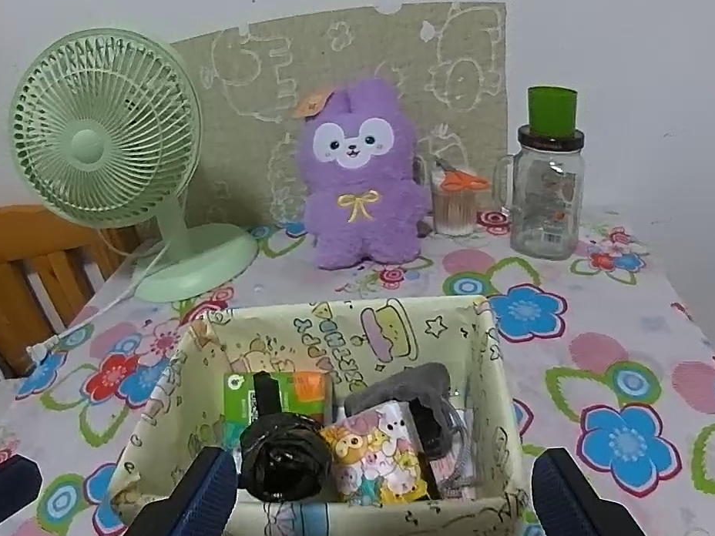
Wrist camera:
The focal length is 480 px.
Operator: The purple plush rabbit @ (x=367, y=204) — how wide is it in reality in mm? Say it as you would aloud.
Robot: one hundred nineteen millimetres
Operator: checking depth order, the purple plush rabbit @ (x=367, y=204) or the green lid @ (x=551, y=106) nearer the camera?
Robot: the green lid
